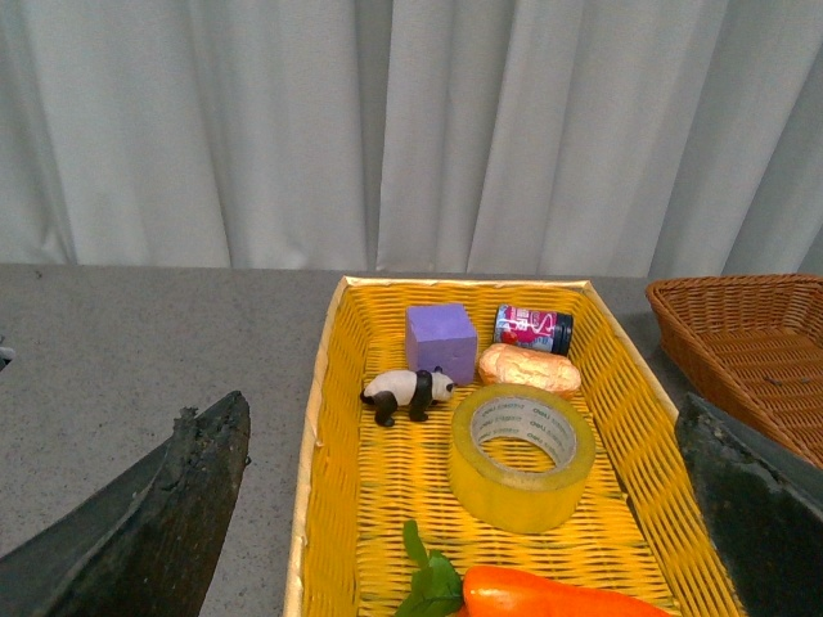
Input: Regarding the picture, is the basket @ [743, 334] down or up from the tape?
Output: Up
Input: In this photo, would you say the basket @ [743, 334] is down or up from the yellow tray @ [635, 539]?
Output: Up
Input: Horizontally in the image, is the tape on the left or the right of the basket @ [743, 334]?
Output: Left
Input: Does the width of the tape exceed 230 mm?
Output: No
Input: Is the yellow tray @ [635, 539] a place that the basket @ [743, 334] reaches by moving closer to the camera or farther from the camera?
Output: Closer
